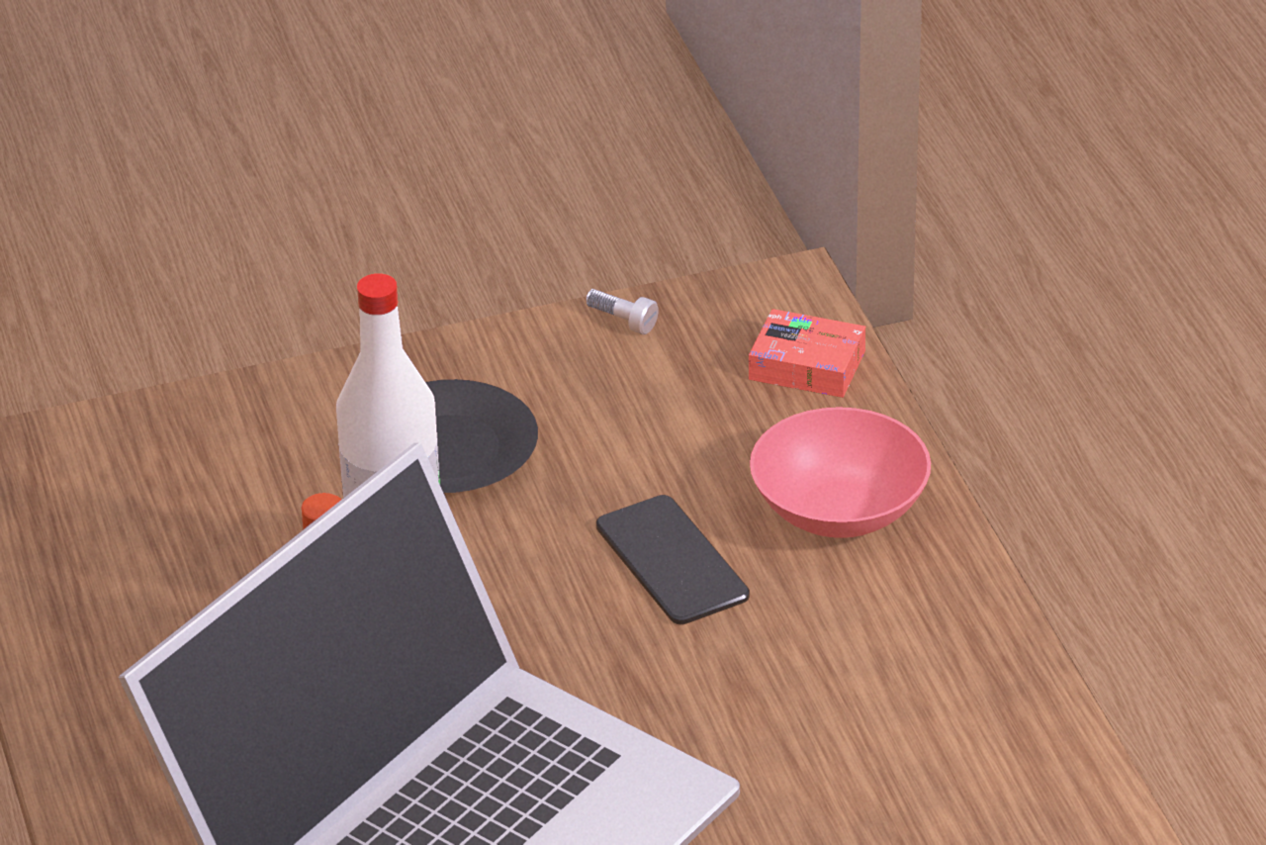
Tell me how far into the scene the box at column 807, row 352 sits, measured from the camera. I need it in meters. Roughly is fine. That's 3.6 metres.
The surface at column 980, row 359 is further than the bolt at column 626, row 310 by how much? I need it in meters. Roughly is fine. by 1.2 metres
How far is the phone at column 673, row 559 from me, looking through this camera? I need it in meters. Roughly is fine. 3.4 metres, roughly.
Give the range difference of the surface at column 193, row 25 relative to the bowl at column 840, row 470. I need it in meters. Roughly is fine. 1.9 metres more distance.
The surface at column 383, row 399 — depth? I need it in meters. Roughly is fine. It's roughly 3.3 metres from the lens.
Which is the more distant of the surface at column 846, row 563 and the surface at column 1192, row 296? It's the surface at column 1192, row 296.
depth from camera for the surface at column 324, row 13
I need it in meters. Roughly is fine. 5.4 metres or so.
I want to know how far the surface at column 373, row 715 is from the camera. I need it in meters. Roughly is fine. The surface at column 373, row 715 sits about 3.2 metres away.
